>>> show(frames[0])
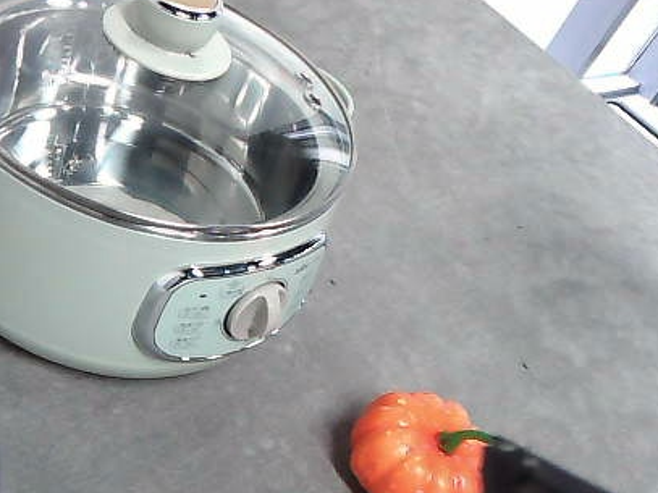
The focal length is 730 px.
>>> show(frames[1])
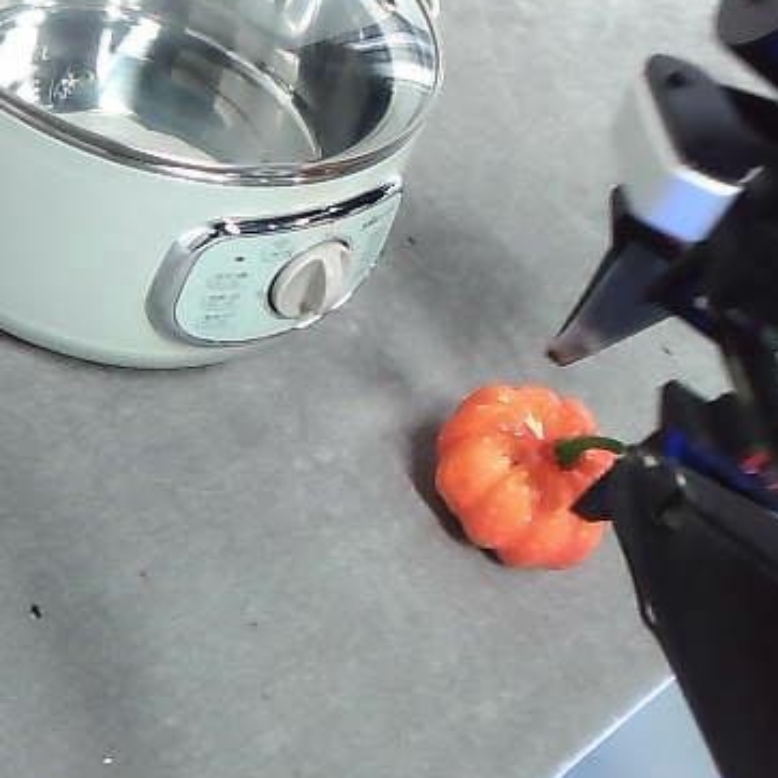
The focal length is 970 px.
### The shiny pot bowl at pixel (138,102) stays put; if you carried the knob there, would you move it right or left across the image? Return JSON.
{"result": "left"}

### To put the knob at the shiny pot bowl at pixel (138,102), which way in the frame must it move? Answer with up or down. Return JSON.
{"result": "up"}

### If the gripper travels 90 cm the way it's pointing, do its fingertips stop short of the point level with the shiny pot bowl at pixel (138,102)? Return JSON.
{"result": false}

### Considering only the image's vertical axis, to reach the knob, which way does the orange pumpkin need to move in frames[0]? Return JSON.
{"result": "up"}

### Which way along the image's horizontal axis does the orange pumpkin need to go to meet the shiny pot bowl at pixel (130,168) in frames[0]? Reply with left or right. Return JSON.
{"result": "left"}

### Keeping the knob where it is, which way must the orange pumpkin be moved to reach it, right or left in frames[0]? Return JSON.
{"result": "left"}

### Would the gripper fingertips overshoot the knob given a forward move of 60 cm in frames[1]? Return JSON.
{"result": true}

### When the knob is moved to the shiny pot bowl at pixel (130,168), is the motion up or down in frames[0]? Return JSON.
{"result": "up"}

